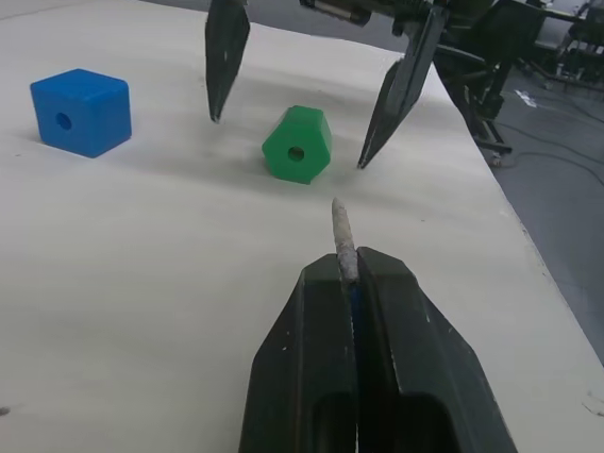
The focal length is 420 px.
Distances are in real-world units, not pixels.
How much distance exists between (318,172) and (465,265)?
78 millimetres

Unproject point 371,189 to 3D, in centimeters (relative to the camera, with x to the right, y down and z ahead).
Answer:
(3.5, -1.8, 21.0)

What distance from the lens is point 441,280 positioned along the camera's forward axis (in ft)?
0.52

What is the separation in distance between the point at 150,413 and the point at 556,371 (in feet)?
0.39

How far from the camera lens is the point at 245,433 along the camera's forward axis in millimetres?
57

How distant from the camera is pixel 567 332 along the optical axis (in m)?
0.14

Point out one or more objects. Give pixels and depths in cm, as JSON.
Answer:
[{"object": "green block", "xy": [297, 146], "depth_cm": 19.5}]

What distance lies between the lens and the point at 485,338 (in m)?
0.14

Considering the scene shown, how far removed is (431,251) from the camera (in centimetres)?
17.4

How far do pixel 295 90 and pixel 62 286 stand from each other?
0.777 feet

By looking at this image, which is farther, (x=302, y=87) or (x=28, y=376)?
(x=302, y=87)

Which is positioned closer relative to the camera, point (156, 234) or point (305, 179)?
point (156, 234)

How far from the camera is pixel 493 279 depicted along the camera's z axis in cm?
16.5

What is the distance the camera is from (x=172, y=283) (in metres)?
0.14

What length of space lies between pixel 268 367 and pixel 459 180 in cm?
20.3

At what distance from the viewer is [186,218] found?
166mm

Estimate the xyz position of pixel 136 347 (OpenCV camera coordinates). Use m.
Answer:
(-0.045, 0.033, 0.115)

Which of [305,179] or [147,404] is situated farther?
[305,179]
